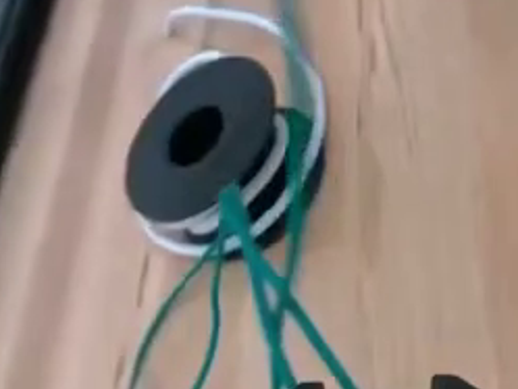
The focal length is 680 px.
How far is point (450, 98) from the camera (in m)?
0.229
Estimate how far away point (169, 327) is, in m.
0.257
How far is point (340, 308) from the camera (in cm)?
21.8
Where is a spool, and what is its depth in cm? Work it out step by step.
Location: (215, 140)
Opposite edges: (189, 255), (243, 58)
Span in the image = sqrt((243 - 189)^2 + (255 - 58)^2) = 204 px
Physical span: about 7.5 cm
Depth = focal length * physical span / span in the image = 680 * 7.5 / 204 = 25.0 cm
